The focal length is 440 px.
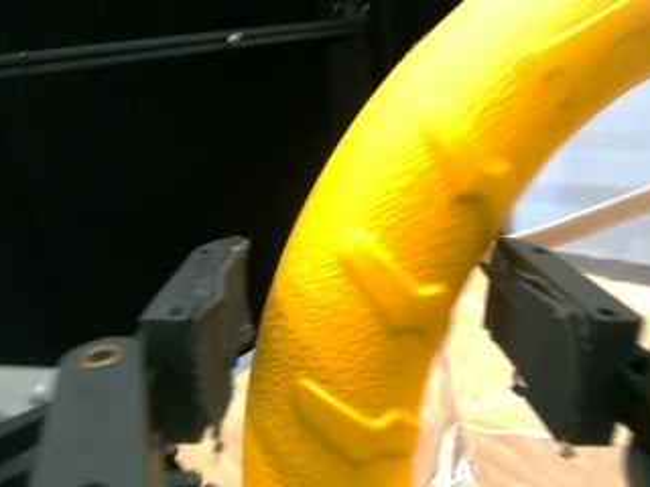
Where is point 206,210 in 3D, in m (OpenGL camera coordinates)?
(-0.310, 0.088, -1.158)

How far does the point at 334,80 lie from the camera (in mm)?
1320

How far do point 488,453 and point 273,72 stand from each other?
3.622ft

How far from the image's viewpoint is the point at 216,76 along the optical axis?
1.094 metres

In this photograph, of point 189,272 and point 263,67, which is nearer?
point 189,272

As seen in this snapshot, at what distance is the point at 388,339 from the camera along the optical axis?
78mm

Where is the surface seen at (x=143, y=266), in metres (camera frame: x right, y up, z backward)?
(-0.448, -0.058, -1.091)

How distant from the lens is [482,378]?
0.369 metres

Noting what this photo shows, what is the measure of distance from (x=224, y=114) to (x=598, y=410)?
3.797 ft

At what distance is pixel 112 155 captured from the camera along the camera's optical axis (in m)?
1.001

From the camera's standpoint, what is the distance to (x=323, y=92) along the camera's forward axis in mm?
1312

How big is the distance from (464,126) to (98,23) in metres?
1.096

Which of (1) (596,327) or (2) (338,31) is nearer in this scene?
(1) (596,327)

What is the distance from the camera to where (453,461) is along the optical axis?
0.300 m

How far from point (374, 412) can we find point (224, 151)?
1140 millimetres

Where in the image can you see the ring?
(386, 252)

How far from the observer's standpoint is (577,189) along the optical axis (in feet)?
5.008
